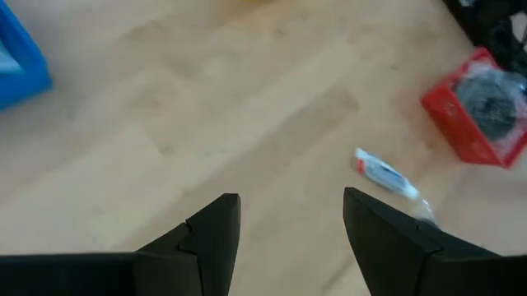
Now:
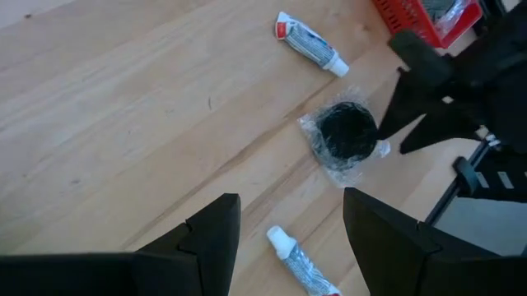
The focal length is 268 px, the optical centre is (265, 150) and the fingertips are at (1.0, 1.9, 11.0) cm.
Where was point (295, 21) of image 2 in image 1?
[370, 158]
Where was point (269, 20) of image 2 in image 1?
[348, 155]
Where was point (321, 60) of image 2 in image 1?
[395, 189]
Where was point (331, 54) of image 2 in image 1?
[403, 184]
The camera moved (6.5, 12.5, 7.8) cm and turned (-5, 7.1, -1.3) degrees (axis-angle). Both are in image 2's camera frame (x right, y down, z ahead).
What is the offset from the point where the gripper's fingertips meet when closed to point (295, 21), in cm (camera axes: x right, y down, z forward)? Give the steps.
Match in image 1: (370, 158)
Lens distortion: small
Without the rotation = (370, 158) rotated by (5, -7.1, 1.3) degrees = (333, 137)
Parallax in y = 137 - 21 = 116 px
Pixels from centre = 137 - 150 = -13 px
Depth = (focal length * move down - pixels from centre * move ahead) / parallax = (268 * 12.5 - (-13) * 7.8) / 116 = (3350 - (-101.4)) / 116 = 3451.4 / 116 = 29.8 cm
Right of the camera = (x - centre x) * depth / focal length = (295 - 265) * 29.8 / 268 = 3.3 cm
Down from the camera = (y - centre y) * depth / focal length = (21 - 150) * 29.8 / 268 = -14.3 cm
From the fingertips = (right, down, depth) - fingertips = (3.3, -14.3, 29.8) - (1.0, 1.9, 11.0) = (2.3, -16.2, 18.8) cm
Between the fingers? no
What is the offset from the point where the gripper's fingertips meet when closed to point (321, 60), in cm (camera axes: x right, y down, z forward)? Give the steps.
Match in image 1: (395, 189)
Lens distortion: small
Without the rotation = (395, 189) rotated by (5, -7.1, 1.3) degrees = (355, 166)
Parallax in y = 166 - 60 = 106 px
Pixels from centre = 166 - 150 = 16 px
Depth = (focal length * move down - pixels from centre * move ahead) / parallax = (268 * 12.5 - 16 * 7.8) / 106 = (3350 - 124.8) / 106 = 3225.2 / 106 = 30.4 cm
Right of the camera = (x - centre x) * depth / focal length = (321 - 265) * 30.4 / 268 = 6.4 cm
Down from the camera = (y - centre y) * depth / focal length = (60 - 150) * 30.4 / 268 = -10.2 cm
From the fingertips = (right, down, depth) - fingertips = (6.4, -10.2, 30.4) - (1.0, 1.9, 11.0) = (5.4, -12.1, 19.4) cm
Between the fingers? no
